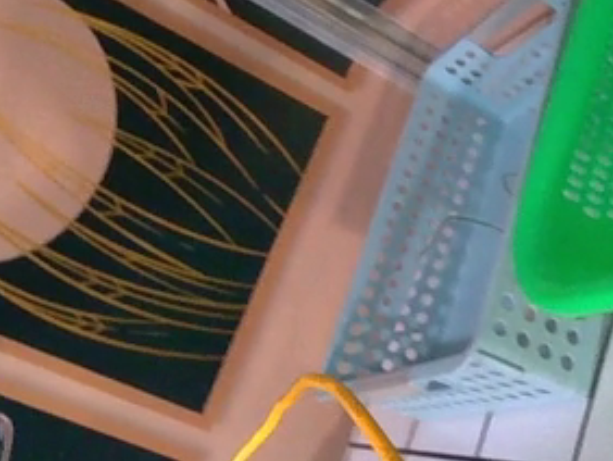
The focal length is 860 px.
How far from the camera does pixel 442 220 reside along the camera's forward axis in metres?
0.67

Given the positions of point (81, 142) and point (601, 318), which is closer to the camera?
point (601, 318)

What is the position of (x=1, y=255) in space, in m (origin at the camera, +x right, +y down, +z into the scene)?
(-0.246, 0.021, 0.735)

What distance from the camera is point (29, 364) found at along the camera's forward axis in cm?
72.8

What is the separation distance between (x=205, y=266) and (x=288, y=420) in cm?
15.8

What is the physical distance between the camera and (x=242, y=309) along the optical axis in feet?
2.60

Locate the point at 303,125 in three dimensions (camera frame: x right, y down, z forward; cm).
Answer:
(-0.1, -10.1, 84.2)

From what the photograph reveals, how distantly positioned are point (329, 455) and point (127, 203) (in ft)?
0.95

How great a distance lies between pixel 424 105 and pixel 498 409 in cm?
27.2

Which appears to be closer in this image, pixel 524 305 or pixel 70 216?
pixel 524 305

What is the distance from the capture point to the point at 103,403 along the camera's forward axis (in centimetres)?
74.1

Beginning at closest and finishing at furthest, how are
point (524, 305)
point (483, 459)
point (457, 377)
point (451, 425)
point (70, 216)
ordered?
point (524, 305) < point (457, 377) < point (483, 459) < point (451, 425) < point (70, 216)

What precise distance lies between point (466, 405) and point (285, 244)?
1.057 ft

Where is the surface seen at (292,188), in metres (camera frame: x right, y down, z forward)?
(-0.011, -0.040, 0.827)

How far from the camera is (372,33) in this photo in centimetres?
85.5

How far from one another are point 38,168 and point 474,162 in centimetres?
36.6

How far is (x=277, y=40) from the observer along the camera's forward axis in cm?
84.6

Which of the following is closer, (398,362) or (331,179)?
(398,362)

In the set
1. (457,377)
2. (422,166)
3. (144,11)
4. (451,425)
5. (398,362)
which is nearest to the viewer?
(457,377)

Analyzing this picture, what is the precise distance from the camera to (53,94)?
0.77 meters

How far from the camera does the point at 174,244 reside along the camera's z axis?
78.3 centimetres

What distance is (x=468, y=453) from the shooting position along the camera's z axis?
1.772ft

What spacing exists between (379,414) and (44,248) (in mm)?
310
